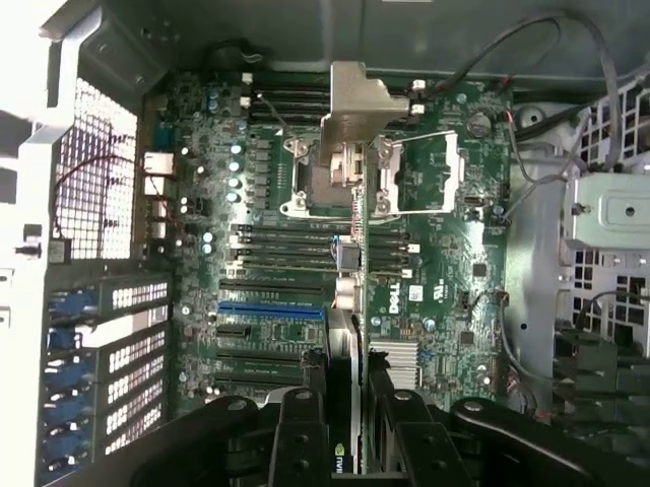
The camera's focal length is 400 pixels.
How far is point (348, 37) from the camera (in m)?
0.290
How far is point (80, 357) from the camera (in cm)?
24.1
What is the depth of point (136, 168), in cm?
31.4
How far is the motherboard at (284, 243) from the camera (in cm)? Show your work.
Actual size ≈ 29.5 cm
Opposite edges: (160, 243), (505, 245)
Size in the image = √((505 - 160)² + (245 - 243)²) = 345 px
Depth = focal length × actual size / size in the image = 400 × 29.5 / 345 = 34.2 cm
